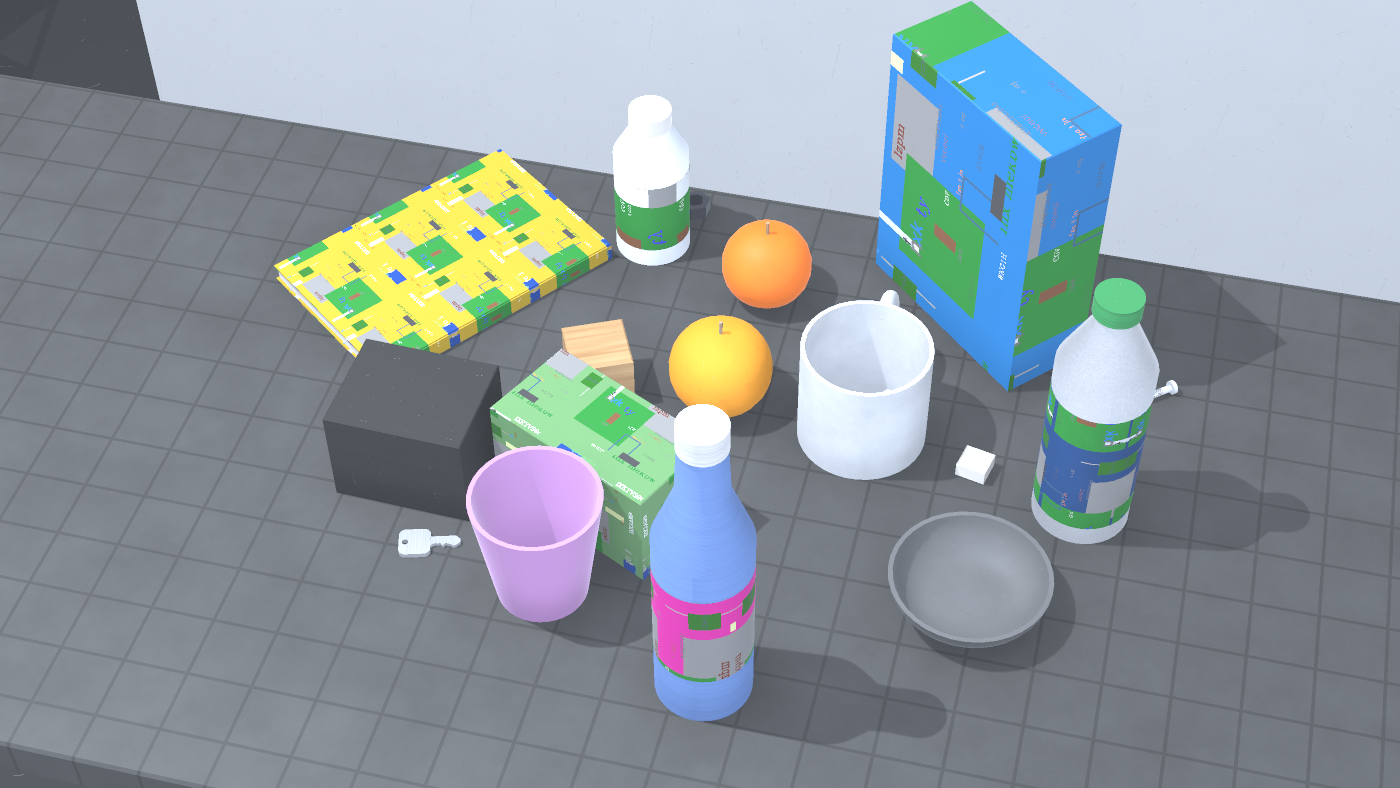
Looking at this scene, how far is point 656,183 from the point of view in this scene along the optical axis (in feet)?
4.962

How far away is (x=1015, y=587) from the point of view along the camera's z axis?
136.3 centimetres

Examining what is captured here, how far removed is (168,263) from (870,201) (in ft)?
2.389

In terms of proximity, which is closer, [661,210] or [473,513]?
[473,513]

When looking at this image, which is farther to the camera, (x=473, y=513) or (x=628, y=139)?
(x=628, y=139)

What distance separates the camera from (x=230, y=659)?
1.335m

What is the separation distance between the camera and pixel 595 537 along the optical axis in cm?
131.8

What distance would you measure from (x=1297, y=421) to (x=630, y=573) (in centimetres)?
46.3

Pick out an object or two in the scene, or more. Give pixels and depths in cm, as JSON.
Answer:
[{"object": "key", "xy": [422, 542], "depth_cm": 139.2}, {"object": "bottle", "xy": [651, 185], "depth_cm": 151.3}]

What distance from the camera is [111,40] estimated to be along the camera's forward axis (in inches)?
119.66

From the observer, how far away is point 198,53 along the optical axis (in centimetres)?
212.4

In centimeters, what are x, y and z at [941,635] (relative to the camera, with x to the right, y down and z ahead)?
(14.5, 14.5, 131.1)

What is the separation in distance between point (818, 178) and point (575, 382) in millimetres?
710

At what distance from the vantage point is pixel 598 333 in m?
1.465

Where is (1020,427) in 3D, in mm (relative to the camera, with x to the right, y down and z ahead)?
(215, 22, 1462)

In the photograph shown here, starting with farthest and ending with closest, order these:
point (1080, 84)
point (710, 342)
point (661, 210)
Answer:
point (1080, 84)
point (661, 210)
point (710, 342)

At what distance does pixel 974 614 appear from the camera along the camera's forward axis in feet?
4.431

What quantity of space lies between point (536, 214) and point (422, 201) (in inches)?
3.37
